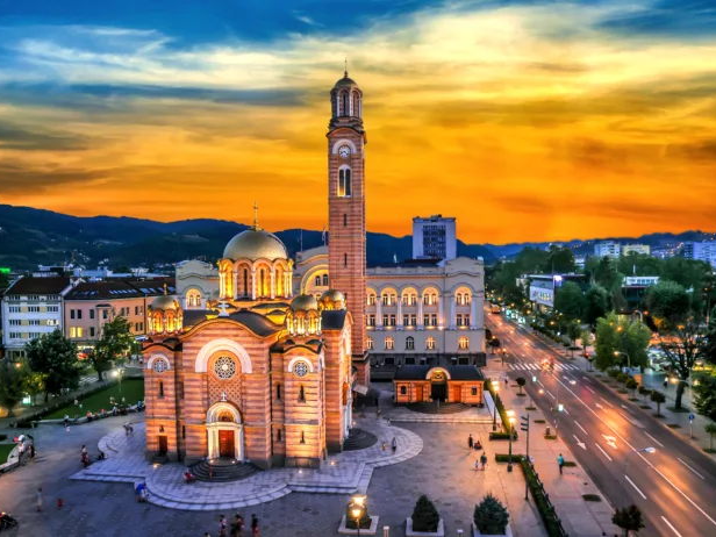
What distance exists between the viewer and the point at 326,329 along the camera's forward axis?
44857 mm

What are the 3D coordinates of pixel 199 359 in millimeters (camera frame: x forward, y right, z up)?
(40414, -11207, -6454)

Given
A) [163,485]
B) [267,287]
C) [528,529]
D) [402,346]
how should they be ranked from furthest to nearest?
1. [402,346]
2. [267,287]
3. [163,485]
4. [528,529]

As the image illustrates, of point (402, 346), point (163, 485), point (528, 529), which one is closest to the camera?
point (528, 529)

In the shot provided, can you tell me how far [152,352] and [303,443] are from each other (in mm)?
12986

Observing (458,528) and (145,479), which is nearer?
(458,528)

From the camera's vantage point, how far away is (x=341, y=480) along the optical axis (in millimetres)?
38070

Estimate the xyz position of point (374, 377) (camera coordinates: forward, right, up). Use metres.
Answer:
(69.66, 2.08, -13.35)

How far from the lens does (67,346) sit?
201 ft

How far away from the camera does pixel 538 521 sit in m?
31.6

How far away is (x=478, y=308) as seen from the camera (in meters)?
73.7

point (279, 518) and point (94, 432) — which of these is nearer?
point (279, 518)

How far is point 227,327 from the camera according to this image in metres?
39.9

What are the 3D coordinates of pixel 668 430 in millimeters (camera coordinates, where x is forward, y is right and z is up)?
(47579, 26418, -13780)

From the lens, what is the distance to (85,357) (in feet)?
256

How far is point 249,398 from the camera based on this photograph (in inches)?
1574

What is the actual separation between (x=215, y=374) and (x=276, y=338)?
493 cm

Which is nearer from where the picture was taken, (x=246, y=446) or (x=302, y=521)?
(x=302, y=521)

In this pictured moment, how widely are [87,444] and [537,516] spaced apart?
3566cm

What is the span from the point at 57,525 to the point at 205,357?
13.0m

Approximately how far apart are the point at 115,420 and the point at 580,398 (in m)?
46.9

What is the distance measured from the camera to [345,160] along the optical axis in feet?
196

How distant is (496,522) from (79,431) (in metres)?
38.6
